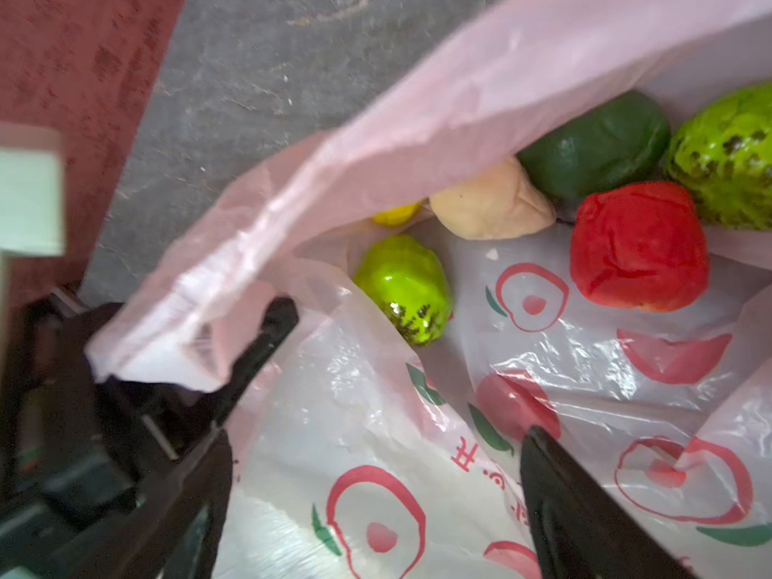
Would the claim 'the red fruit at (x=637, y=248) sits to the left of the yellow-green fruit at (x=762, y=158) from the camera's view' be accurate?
yes
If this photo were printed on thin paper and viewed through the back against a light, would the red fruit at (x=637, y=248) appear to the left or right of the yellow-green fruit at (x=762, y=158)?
right
